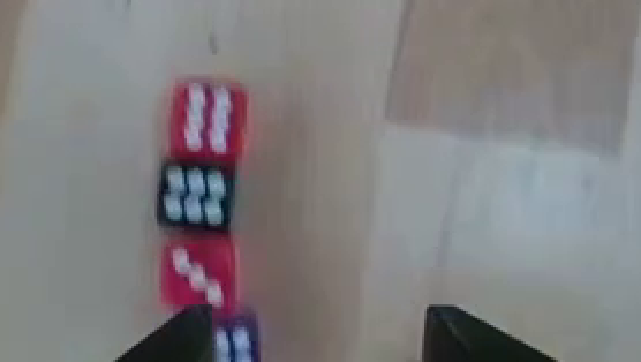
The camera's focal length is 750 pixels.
Tell me the distance from the camera to point (245, 77).
[a] 85 mm
[b] 261 mm
[c] 149 mm
[d] 459 mm
[c] 149 mm
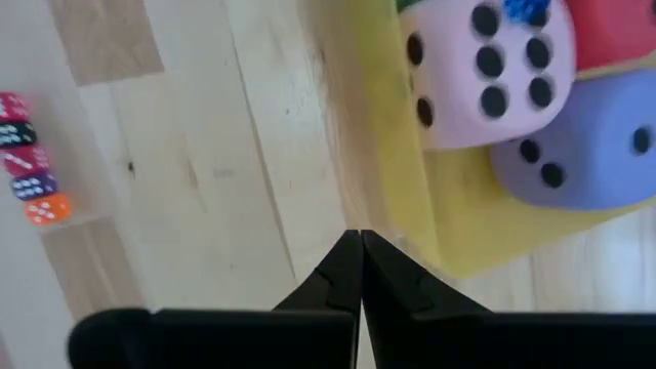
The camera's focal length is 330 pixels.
Tell me the distance from the camera to point (560, 295).
[a] 172 mm
[b] 302 mm
[b] 302 mm
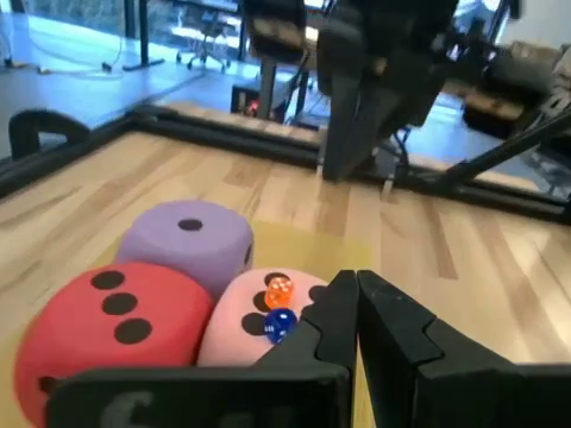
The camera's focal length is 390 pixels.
Tell me the distance from the camera to point (418, 170).
[a] 609 mm
[b] 304 mm
[c] 214 mm
[d] 430 mm
[a] 609 mm
